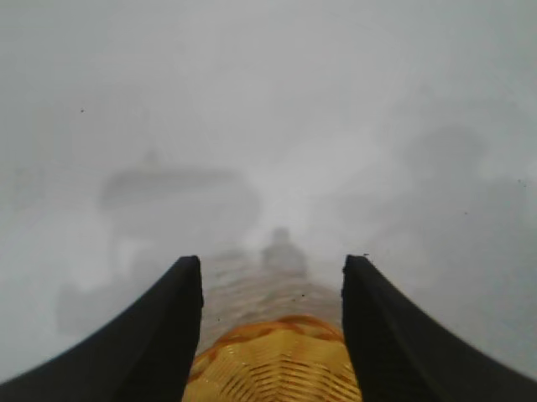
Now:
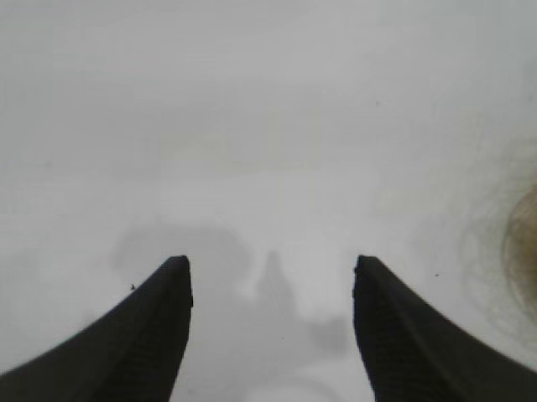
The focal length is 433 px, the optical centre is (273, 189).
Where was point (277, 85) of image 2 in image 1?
[34, 303]
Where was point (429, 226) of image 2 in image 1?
out of view
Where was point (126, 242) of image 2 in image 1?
out of view
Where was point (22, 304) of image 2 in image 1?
out of view
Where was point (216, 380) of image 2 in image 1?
out of view
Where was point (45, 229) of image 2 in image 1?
out of view
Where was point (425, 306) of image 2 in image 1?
on the gripper
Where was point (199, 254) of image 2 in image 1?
out of view
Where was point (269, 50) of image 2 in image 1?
[12, 254]
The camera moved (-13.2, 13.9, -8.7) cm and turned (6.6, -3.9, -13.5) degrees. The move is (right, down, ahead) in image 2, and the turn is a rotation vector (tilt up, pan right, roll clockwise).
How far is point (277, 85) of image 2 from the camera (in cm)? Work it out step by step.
Same point in image 1: (34, 303)
Lens distortion: small
Without the rotation = (34, 303) rotated by (-6.6, 3.9, 13.5) degrees = (39, 296)
Shift in x = 39 - 277 = -238 px
Pixels from centre = 39 - 273 = -234 px
Depth = (focal length * move right - pixels from centre * move ahead) / shift = (433 * (-13.2) - (-234) * (-8.7)) / (-238) = (-5715.6 - 2035.8) / (-238) = -7751.4 / (-238) = 32.6 cm
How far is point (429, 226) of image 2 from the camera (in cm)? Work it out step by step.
Same point in image 1: out of view, so can't triangulate
Depth ≈ 30.9 cm
